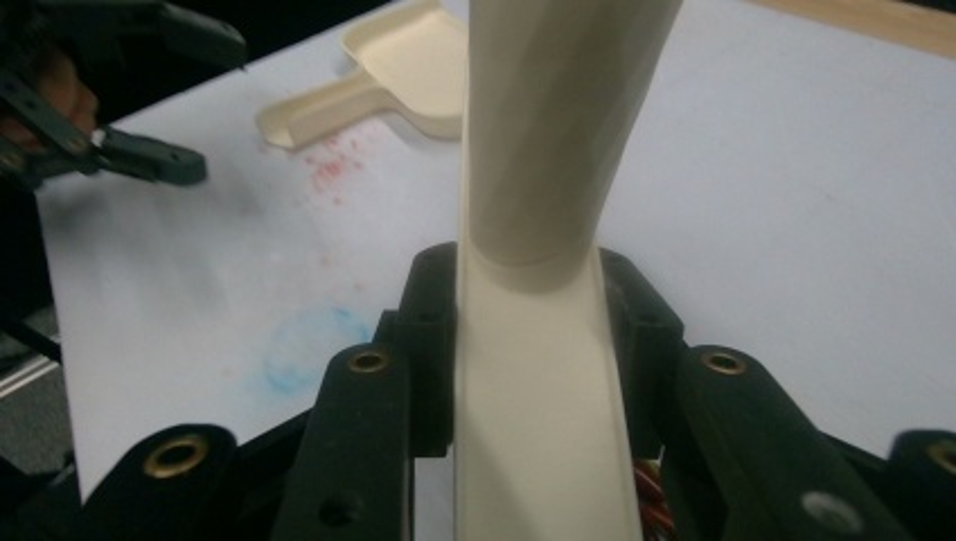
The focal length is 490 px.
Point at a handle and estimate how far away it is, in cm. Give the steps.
Position in the image: (321, 111)
Endpoints: (265, 136), (379, 83)
Apparent size = sqrt((379 - 265)**2 + (136 - 83)**2) = 126 px
Physical size ~ 8.5 cm
Distance = focal length * physical size / apparent size = 490 * 8.5 / 126 = 33.1 cm
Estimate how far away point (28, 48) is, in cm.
21.9
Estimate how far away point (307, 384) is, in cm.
21.2
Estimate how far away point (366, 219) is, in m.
0.273
